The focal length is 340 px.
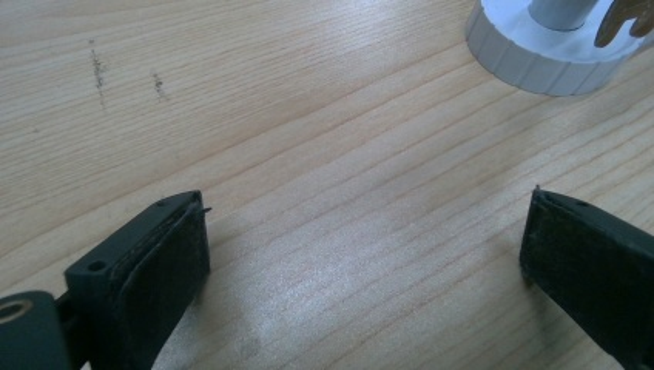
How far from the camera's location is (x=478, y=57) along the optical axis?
5.11 inches

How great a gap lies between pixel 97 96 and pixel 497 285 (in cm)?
15.0

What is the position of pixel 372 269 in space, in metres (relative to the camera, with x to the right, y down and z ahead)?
(0.013, 0.024, 0.095)

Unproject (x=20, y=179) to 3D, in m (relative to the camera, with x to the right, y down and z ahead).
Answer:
(-0.100, -0.002, 0.109)

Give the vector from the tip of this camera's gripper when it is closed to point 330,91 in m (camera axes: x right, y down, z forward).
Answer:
(-0.008, -0.042, 0.011)

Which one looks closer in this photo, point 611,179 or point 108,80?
point 611,179

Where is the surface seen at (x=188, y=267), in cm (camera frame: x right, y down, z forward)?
(-3.1, 1.9, 7.6)

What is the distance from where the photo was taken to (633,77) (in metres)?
0.126

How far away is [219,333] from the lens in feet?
0.287

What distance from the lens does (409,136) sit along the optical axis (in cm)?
11.5

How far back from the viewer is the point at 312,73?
0.422 feet

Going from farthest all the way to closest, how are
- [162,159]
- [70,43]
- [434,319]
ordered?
[70,43]
[162,159]
[434,319]

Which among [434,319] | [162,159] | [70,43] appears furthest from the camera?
[70,43]

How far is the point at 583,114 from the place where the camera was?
0.118 m

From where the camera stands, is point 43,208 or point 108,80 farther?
point 108,80

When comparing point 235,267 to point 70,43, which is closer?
point 235,267

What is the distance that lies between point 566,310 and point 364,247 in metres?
0.050

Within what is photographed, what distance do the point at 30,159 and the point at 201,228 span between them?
0.260 feet

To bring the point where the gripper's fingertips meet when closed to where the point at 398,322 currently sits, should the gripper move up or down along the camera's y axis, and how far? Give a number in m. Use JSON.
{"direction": "down", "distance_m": 0.029}

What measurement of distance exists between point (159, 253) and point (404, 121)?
0.088m

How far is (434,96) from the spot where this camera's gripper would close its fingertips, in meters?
0.051

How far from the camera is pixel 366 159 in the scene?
0.364 feet

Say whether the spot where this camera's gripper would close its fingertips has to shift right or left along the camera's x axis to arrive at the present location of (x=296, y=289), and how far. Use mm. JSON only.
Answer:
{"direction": "left", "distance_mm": 18}

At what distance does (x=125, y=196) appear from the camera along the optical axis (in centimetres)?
10.6

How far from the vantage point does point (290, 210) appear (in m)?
0.103

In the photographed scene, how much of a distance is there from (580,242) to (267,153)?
0.288ft

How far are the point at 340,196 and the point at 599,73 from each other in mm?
100
